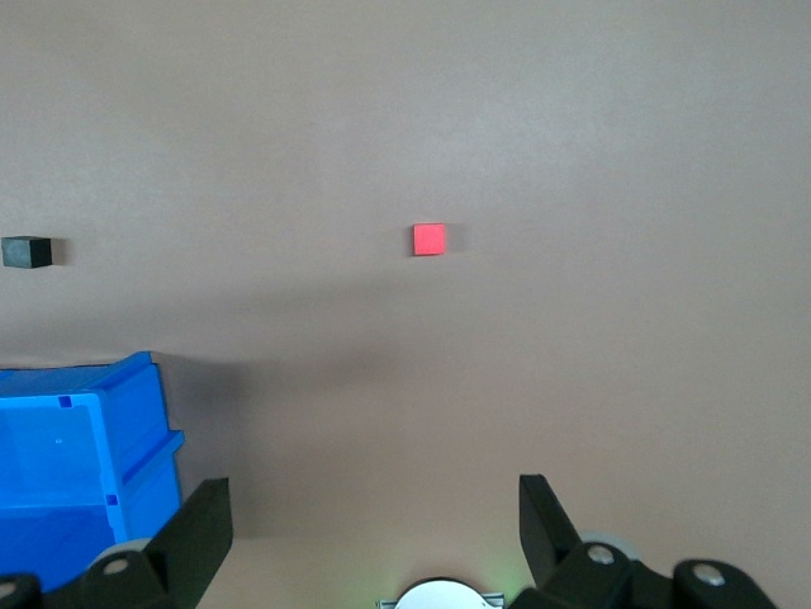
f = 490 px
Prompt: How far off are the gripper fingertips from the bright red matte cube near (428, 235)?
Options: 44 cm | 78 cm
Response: 44 cm

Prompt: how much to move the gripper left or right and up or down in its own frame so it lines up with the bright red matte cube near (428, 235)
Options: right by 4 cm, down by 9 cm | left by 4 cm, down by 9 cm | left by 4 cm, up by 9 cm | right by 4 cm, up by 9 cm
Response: right by 4 cm, up by 9 cm

